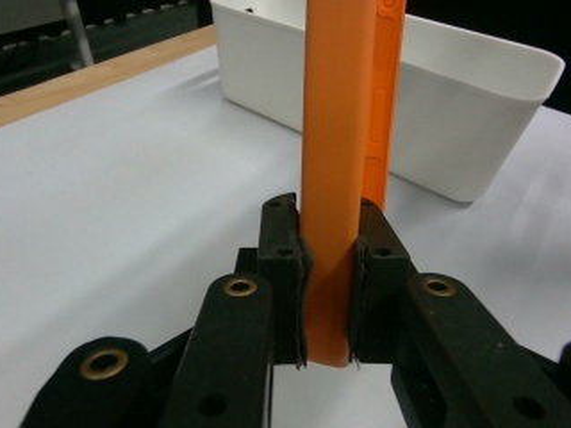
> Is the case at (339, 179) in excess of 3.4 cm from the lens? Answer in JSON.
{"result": true}
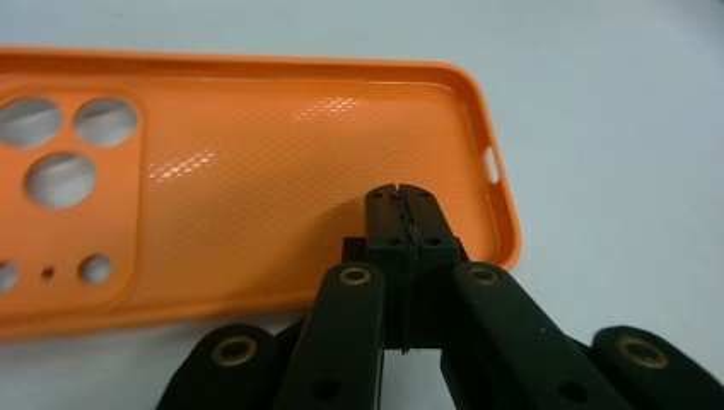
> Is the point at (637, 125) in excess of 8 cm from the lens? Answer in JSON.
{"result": true}
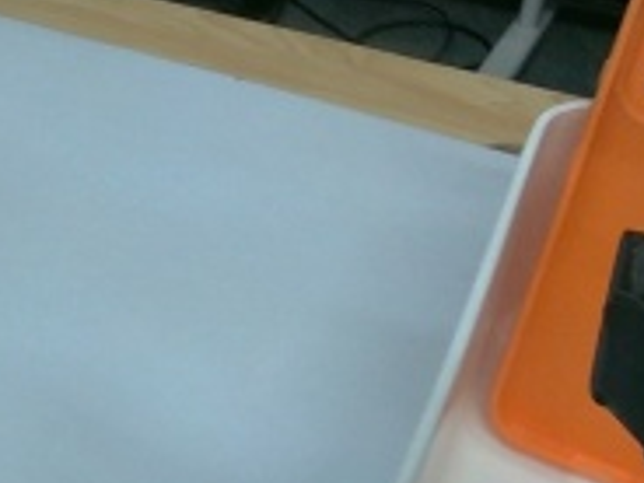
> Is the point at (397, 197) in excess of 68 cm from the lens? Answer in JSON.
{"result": false}
